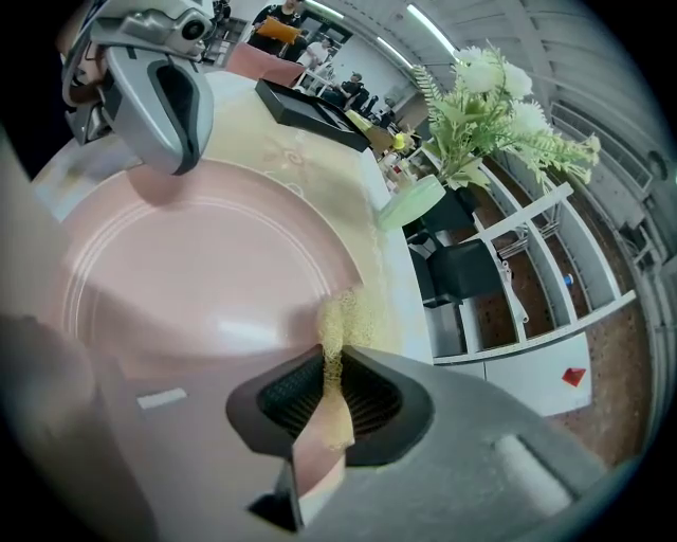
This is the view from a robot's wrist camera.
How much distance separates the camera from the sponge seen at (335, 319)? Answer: about 113 mm
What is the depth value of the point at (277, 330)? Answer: about 114 mm
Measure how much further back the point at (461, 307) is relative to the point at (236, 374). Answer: about 1076 mm
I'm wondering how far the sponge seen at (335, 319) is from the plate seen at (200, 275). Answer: about 104 mm
